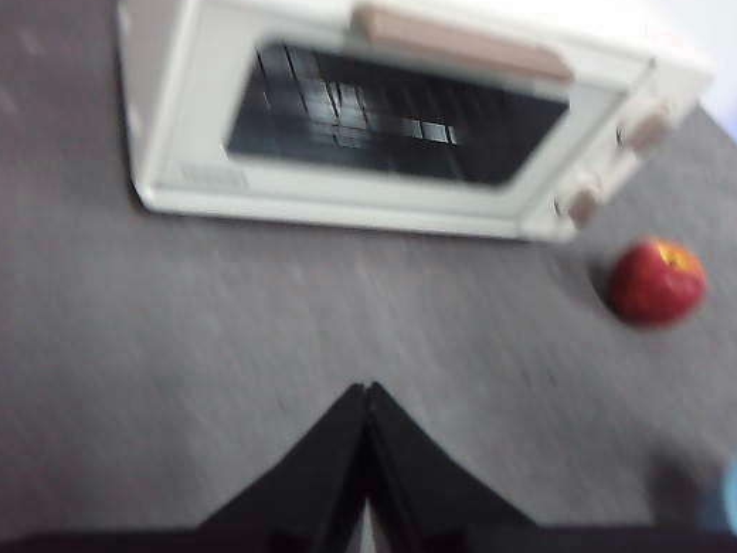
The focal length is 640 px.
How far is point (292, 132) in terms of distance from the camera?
15.50 inches

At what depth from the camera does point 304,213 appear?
450 mm

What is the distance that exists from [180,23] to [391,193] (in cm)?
19.6

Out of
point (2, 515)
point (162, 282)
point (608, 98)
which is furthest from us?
point (608, 98)

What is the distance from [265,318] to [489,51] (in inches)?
8.31

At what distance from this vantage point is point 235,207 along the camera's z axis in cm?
42.8

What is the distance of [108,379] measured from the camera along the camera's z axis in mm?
349

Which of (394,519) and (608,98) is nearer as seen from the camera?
(394,519)

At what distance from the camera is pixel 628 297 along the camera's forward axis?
558 millimetres

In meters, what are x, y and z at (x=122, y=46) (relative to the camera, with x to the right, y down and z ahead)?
(-0.184, -0.173, 0.483)

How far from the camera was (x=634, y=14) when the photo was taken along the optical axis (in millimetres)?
445

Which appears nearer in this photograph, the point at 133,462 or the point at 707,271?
the point at 133,462

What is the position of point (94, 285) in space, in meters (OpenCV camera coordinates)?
(-0.163, 0.005, 0.383)

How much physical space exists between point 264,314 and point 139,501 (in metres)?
0.142

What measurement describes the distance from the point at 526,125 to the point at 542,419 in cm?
20.6

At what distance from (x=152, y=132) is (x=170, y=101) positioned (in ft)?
0.090

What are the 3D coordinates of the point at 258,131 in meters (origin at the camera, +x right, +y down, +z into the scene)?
(-0.066, -0.087, 0.385)

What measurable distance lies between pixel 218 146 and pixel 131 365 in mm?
137

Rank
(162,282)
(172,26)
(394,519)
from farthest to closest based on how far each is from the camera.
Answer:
(162,282) > (172,26) > (394,519)

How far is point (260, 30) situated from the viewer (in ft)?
1.079

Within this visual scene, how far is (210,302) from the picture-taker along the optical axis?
0.408 meters

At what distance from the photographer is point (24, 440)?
1.024 feet

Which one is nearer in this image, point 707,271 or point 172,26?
point 172,26
